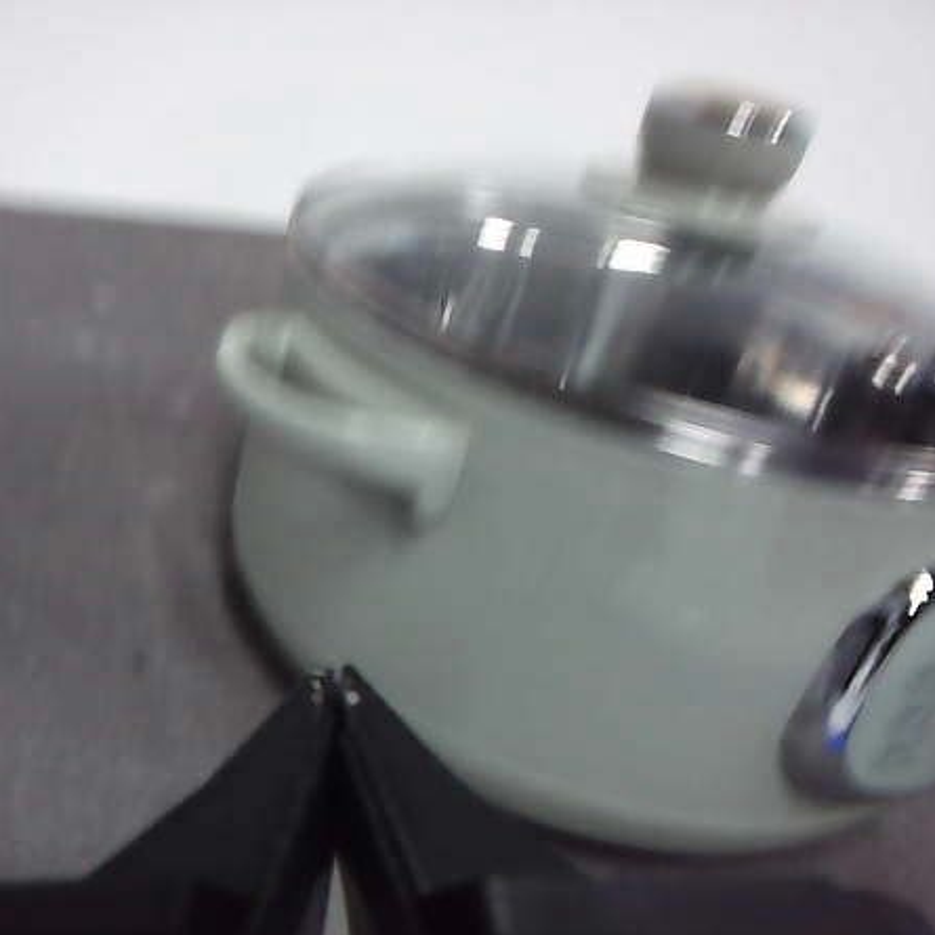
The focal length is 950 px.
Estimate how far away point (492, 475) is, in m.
0.212
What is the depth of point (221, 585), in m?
0.354
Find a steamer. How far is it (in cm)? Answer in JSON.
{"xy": [591, 610], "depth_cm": 21.5}
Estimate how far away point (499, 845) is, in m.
0.084
